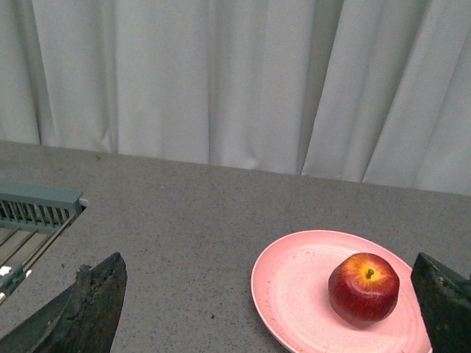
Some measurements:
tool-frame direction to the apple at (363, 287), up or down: down
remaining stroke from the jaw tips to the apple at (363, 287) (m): 0.199
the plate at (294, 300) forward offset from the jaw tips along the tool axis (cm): 23.8
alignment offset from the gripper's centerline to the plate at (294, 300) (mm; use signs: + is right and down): [+69, +263]
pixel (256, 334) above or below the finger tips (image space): below
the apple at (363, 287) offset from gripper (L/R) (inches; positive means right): +5.2
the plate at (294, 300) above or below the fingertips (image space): below
